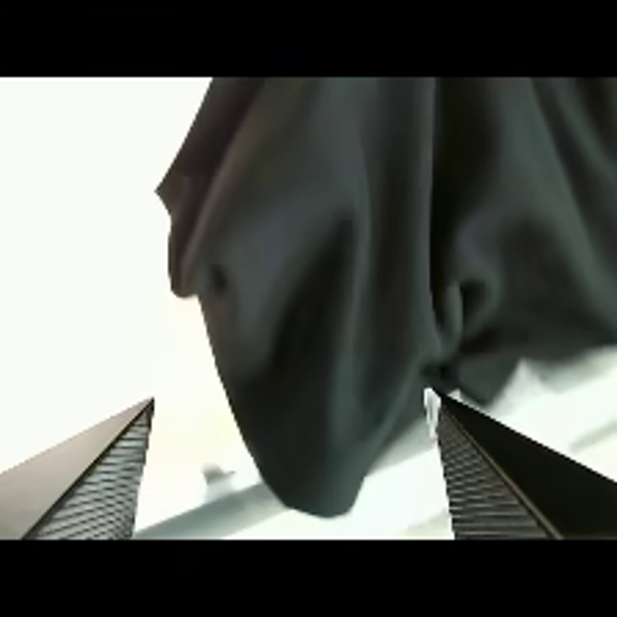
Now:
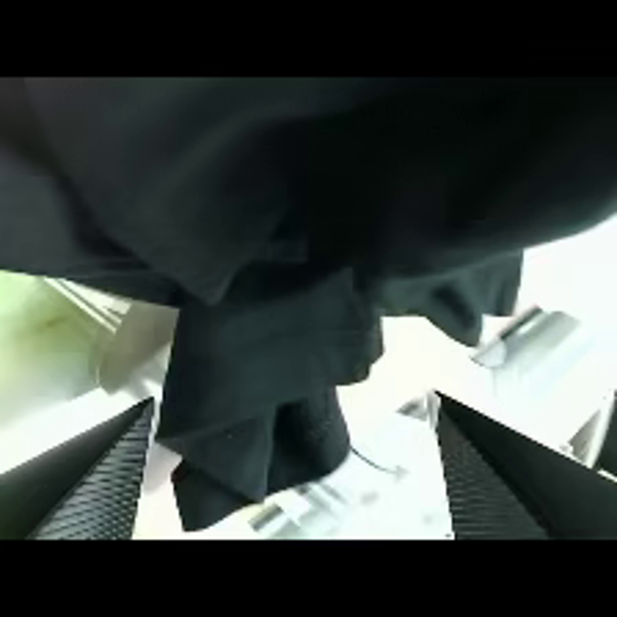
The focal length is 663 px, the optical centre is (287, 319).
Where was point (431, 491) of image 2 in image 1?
[438, 495]
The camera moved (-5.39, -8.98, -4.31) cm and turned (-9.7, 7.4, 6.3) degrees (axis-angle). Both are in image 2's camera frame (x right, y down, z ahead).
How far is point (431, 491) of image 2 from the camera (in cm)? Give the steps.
Same point in image 1: (438, 495)
Lens distortion: small
Without the rotation = (438, 495) rotated by (9.7, -7.4, -6.3) degrees = (359, 365)
Shift in y = 365 - 491 = -126 px
Pixels from centre = 365 - 319 = 46 px
Depth = (focal length * move down - pixels from centre * move ahead) / shift = (663 * (-8.98) - 46 * (-4.31)) / (-126) = (-5953.74 - (-198.26)) / (-126) = -5755.48 / (-126) = 45.7 cm
